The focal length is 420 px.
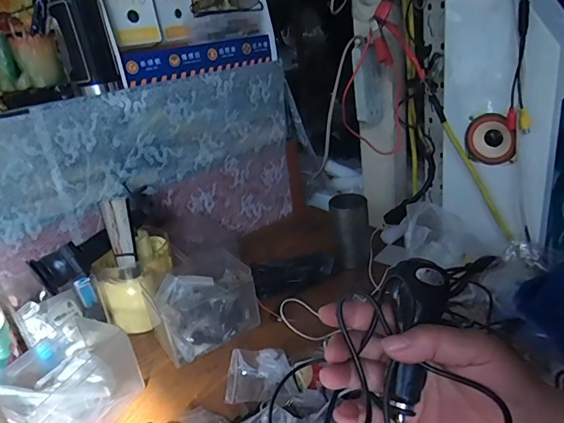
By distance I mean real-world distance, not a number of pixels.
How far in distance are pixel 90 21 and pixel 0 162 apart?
24.2 cm

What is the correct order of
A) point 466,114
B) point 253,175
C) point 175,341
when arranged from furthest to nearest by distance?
point 466,114 > point 253,175 > point 175,341

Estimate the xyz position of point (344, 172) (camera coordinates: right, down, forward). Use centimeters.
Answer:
(13.8, -8.5, 93.7)

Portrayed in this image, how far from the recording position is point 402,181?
78.2 cm

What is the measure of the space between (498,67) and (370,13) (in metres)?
0.600

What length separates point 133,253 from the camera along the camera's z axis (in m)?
0.604

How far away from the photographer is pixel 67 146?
630mm

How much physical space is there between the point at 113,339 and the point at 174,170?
0.327 metres

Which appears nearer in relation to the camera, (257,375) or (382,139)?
(257,375)

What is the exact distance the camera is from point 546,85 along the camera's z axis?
54.3 cm

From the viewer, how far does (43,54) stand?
62.6 centimetres

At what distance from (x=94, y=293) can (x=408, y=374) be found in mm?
490

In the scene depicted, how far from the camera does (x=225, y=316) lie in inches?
22.92

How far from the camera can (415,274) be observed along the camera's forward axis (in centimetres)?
25.9

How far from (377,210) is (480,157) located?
9.31 inches

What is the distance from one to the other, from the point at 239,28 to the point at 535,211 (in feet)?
1.964

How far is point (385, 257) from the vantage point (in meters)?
0.765

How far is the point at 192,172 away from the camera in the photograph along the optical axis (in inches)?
30.34

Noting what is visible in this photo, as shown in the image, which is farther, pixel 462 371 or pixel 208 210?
pixel 208 210

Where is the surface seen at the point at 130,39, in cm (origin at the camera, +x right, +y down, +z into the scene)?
(-25.9, -29.6, 72.3)

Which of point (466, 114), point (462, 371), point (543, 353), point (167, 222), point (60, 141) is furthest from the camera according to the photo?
point (466, 114)

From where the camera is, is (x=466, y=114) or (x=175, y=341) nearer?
(x=175, y=341)

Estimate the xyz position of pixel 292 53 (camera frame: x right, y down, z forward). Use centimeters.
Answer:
(6.2, -91.9, 245.6)
